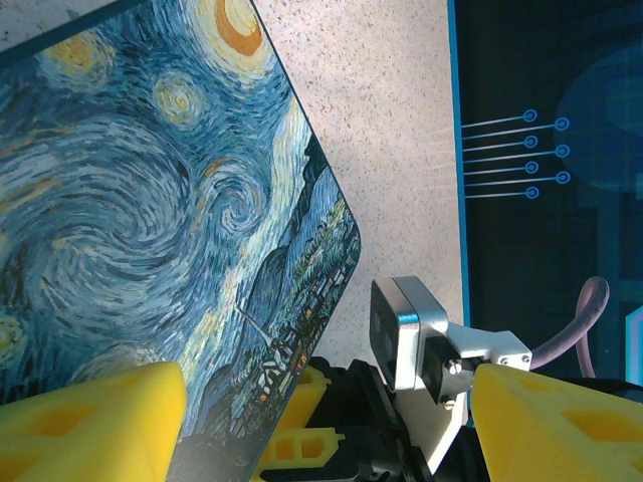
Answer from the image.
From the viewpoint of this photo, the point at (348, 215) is 7.1 in away.
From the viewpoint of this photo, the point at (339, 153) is 12.2 in away.
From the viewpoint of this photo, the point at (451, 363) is 6.0 in away.
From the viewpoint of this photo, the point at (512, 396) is 2.9 in away.
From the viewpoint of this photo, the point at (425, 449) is 7.0 in away.
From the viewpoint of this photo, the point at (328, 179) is 6.5 in away.
